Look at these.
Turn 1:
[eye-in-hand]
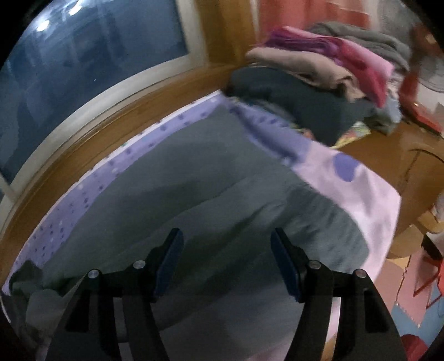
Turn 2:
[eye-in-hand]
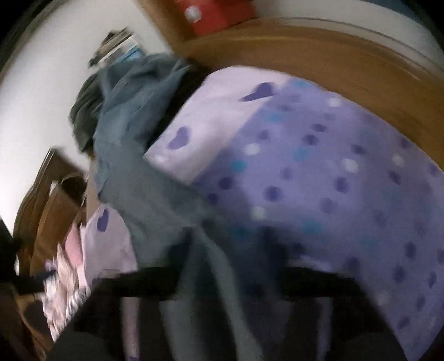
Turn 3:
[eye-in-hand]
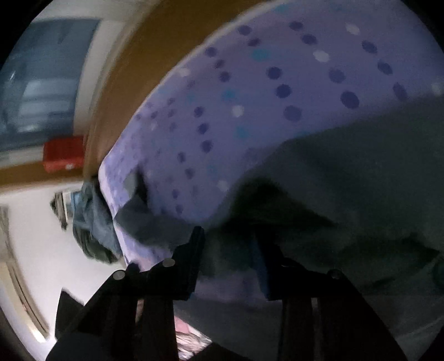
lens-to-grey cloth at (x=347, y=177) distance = 8.1 cm
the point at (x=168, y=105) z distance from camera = 17.5 cm
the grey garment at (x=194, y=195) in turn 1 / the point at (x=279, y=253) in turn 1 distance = 11.6 cm
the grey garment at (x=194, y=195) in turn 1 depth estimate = 18.3 cm
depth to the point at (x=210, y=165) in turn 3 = 15.6 cm
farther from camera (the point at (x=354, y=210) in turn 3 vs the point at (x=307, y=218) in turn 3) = the point at (x=307, y=218) in turn 3
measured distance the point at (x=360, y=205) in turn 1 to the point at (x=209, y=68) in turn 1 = 39.7 cm
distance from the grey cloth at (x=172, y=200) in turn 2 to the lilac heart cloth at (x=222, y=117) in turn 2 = 12.0 cm
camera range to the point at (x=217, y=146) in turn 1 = 23.4 cm
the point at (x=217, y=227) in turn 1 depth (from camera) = 15.4 cm
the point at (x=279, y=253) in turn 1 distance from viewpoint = 9.2 cm
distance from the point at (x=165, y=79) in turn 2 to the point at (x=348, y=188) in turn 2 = 39.4 cm
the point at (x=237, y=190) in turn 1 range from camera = 17.7 cm
